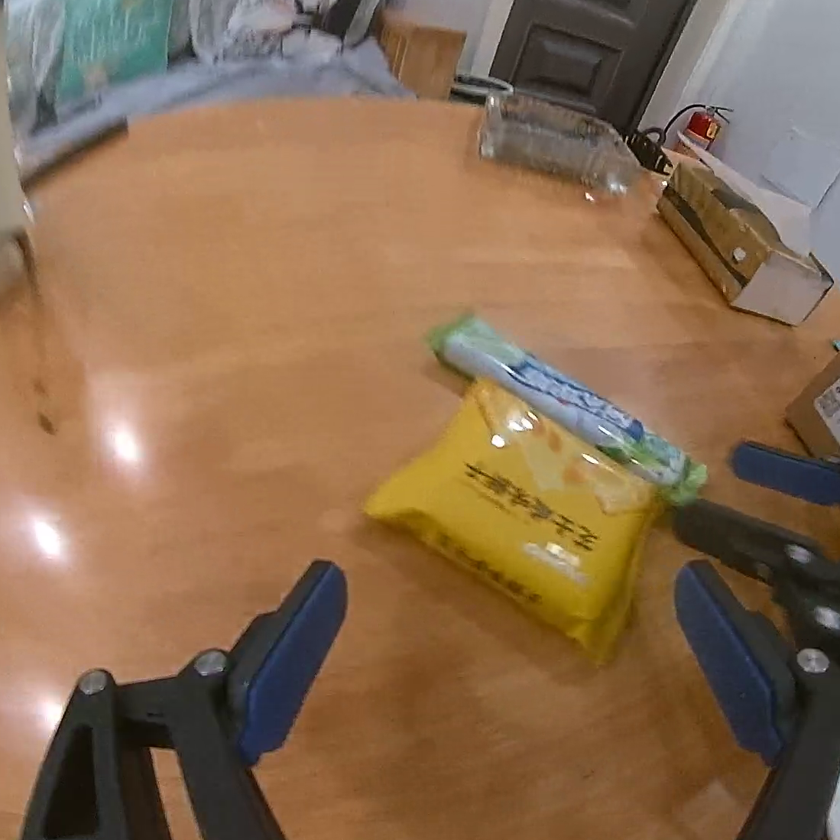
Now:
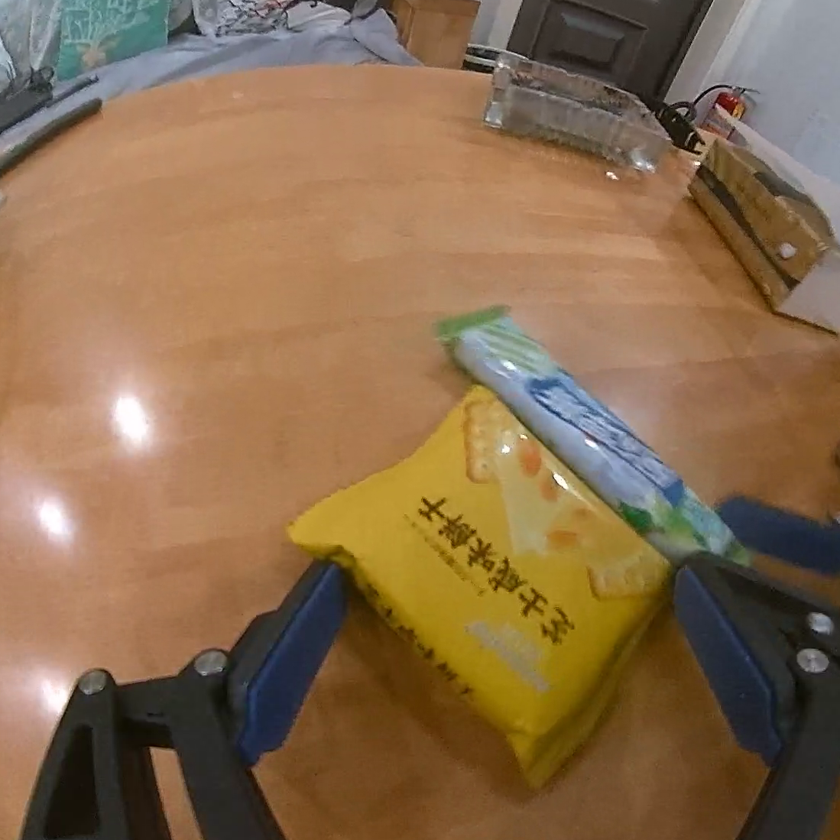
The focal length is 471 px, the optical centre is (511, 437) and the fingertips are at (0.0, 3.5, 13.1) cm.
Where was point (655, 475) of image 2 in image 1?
[618, 420]
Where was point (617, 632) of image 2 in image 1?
[628, 537]
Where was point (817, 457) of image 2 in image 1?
[769, 419]
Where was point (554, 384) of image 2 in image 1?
[526, 366]
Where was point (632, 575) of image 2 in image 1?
[628, 496]
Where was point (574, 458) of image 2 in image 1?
[558, 418]
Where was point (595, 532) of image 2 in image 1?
[593, 469]
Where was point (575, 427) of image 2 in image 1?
[551, 396]
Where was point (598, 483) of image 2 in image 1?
[578, 433]
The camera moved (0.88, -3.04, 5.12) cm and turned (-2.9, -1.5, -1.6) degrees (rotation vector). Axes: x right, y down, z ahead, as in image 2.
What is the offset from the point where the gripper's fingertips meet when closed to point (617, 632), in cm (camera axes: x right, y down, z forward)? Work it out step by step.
In image 1: (628, 537)
Lens distortion: too large to triangulate
Depth ≈ 12.2 cm
Right of the camera ≈ 3.0 cm
Down from the camera ≈ 5.5 cm
From the fingertips = (right, down, depth) − fingertips = (3.0, 5.5, 12.2) − (0.0, 3.5, 13.1) = (3.0, 2.0, -0.9) cm
Would the fingertips close on that exact spot? maybe
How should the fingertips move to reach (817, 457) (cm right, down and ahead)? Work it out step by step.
In image 1: (769, 419)
Lens distortion: too large to triangulate
Depth ≈ 21.8 cm
Right of the camera ≈ 16.7 cm
Down from the camera ≈ 1.1 cm
From the fingertips = (right, down, depth) − fingertips = (16.7, 1.1, 21.8) − (0.0, 3.5, 13.1) = (16.7, -2.4, 8.7) cm
Would the fingertips close on that exact spot? no
